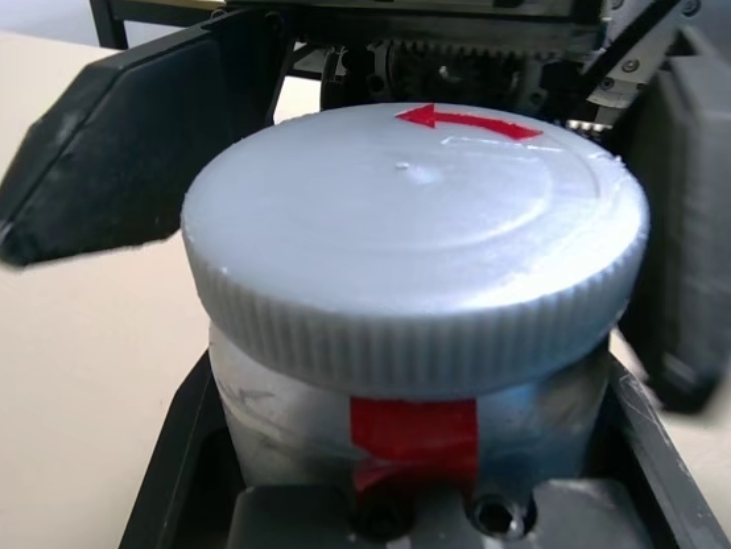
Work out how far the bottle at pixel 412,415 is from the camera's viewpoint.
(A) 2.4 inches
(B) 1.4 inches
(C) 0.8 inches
A
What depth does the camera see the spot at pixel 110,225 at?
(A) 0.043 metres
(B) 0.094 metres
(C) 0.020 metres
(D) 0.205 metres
B
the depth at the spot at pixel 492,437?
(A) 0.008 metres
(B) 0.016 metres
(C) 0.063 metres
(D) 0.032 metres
C
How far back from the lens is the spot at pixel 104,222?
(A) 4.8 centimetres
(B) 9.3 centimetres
B
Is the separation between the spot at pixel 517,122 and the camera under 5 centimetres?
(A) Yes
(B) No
B
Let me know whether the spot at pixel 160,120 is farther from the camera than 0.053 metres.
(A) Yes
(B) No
A
